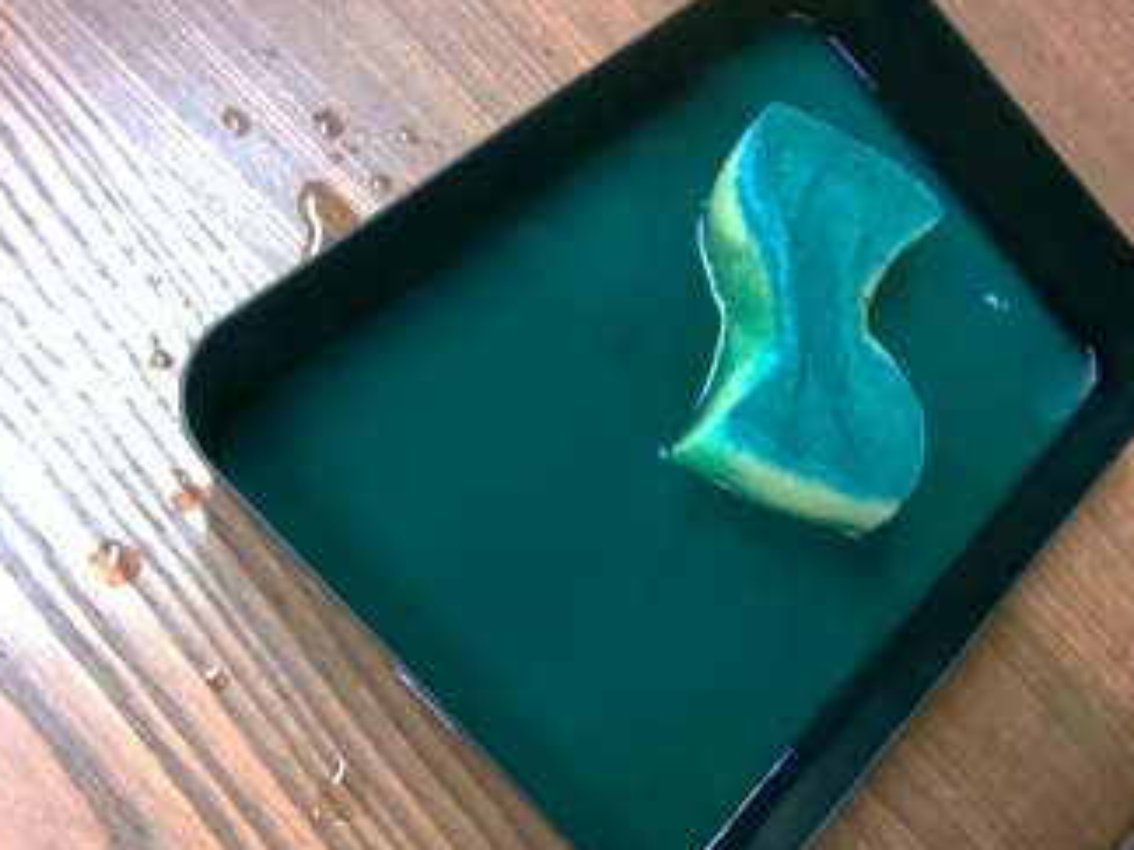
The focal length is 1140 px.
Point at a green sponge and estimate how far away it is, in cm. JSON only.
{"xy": [806, 435], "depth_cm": 31.7}
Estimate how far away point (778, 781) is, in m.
0.32
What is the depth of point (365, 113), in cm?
32.2
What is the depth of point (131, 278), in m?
0.29
